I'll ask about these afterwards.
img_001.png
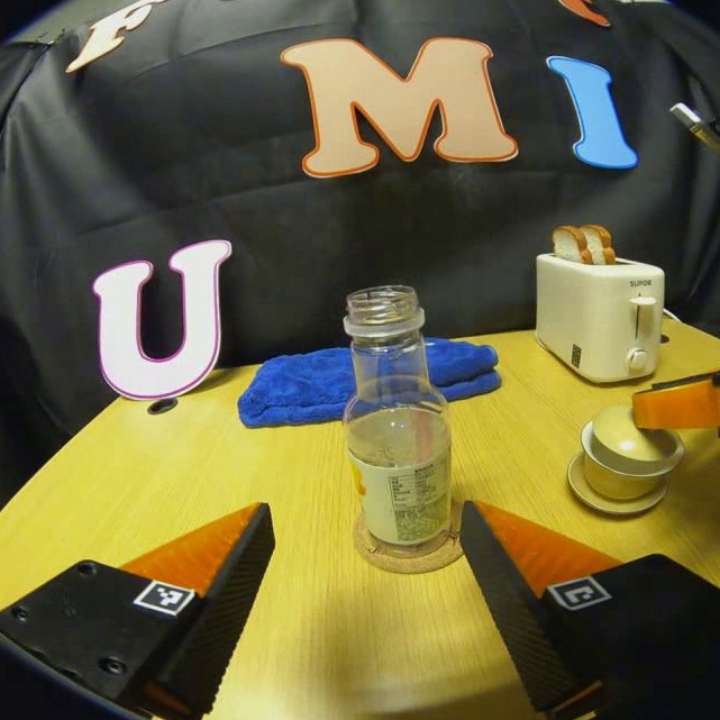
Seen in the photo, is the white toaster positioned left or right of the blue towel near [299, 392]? right
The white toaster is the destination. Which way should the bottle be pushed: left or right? right
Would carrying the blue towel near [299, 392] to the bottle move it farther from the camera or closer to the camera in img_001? closer
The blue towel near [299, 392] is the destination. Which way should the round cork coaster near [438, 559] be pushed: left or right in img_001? left
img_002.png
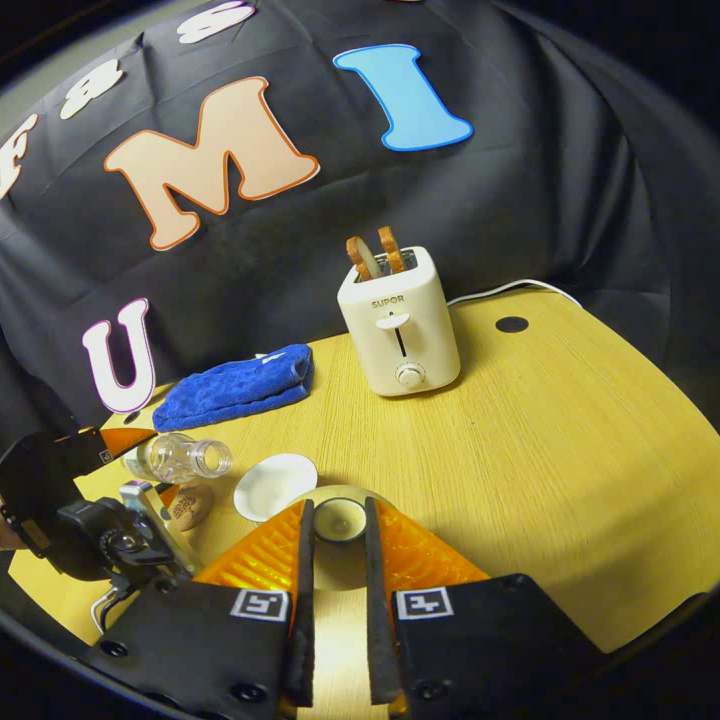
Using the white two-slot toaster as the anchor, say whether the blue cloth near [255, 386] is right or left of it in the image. left
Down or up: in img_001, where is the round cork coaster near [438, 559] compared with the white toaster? down
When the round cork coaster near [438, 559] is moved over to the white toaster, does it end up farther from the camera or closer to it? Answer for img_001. farther
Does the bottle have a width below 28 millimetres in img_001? no
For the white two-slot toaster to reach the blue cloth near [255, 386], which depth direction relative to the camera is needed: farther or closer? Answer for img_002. farther
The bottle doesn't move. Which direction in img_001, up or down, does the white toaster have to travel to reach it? down
